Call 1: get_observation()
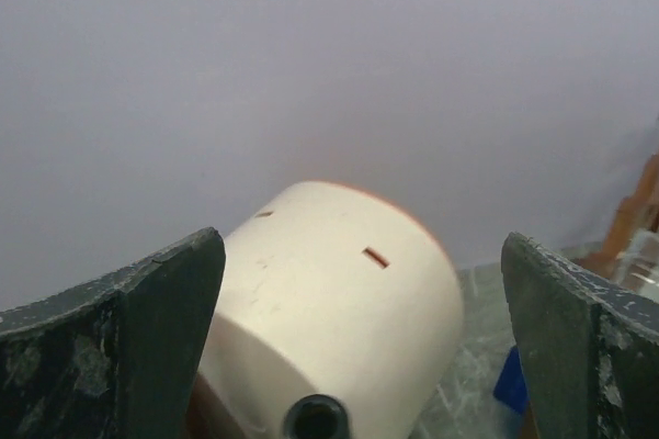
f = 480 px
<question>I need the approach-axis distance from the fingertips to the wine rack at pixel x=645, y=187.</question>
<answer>About 8.0 inches</answer>
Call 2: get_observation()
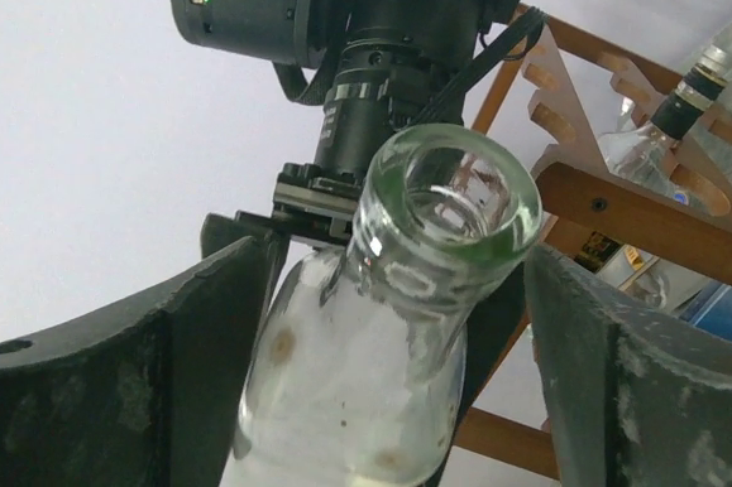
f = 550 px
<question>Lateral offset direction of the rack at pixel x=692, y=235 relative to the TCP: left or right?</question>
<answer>Right</answer>
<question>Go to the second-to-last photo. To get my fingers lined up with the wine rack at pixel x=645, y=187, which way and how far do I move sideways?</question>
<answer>Right 10.1 inches</answer>
